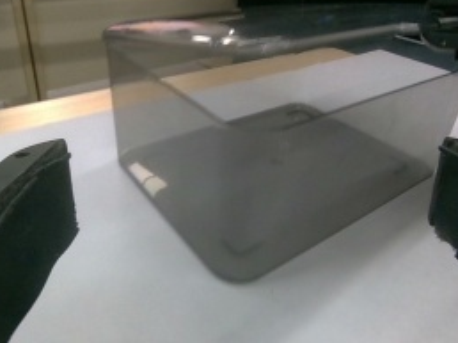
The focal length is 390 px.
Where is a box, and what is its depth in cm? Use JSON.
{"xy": [279, 148], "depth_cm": 17.6}
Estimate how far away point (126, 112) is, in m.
0.265
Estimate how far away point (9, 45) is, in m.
1.307
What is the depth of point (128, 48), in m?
0.252
